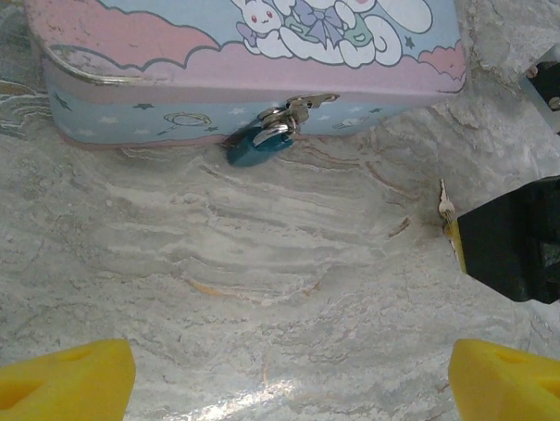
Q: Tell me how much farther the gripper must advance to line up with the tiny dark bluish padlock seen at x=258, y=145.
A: 3.6 inches more.
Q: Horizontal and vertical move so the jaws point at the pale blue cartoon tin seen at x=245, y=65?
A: Shift it 0.5 inches to the left and 2.6 inches up.
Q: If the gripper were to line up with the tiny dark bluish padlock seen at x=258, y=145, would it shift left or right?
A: Going by the photo, left.
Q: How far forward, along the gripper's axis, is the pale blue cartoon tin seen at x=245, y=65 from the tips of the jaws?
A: Estimated 2.1 inches.
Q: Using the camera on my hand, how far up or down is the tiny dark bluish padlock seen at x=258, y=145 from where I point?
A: Estimate: 1.2 inches up.
